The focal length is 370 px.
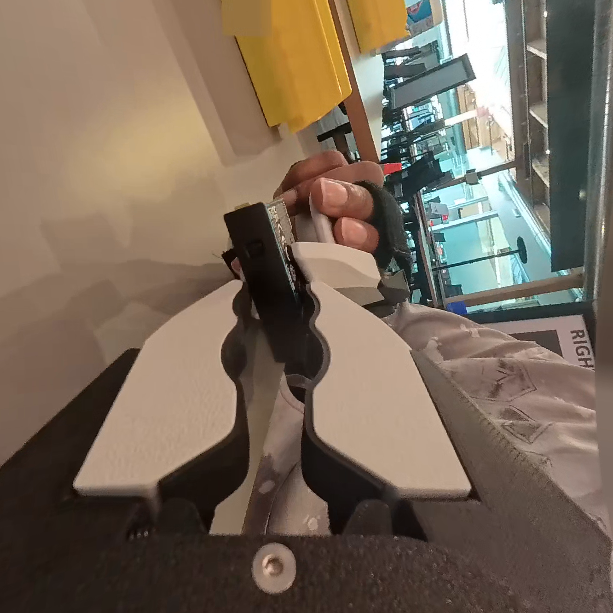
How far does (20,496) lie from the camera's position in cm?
5.6

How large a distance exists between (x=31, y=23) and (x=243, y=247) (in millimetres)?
199

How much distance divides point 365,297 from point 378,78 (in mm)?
1210

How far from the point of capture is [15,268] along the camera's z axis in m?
0.160

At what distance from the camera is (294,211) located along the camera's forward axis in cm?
21.4

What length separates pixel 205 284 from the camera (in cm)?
29.7

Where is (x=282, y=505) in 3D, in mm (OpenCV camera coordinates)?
(-20, 161, 296)

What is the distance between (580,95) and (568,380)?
210.91 inches

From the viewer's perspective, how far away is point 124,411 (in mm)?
73

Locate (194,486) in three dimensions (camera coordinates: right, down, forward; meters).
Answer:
(-0.020, 0.032, 0.065)

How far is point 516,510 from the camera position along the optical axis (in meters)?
0.063

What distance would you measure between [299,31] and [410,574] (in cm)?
50.9

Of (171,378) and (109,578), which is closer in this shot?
(109,578)

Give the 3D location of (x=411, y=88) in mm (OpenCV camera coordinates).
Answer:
(416, -878, 1549)

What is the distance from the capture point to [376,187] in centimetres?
19.8

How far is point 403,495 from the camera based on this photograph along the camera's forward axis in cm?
6.3

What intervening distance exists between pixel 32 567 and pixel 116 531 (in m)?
0.011

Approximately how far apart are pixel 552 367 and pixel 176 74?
1.450 ft

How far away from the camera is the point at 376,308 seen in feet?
0.738
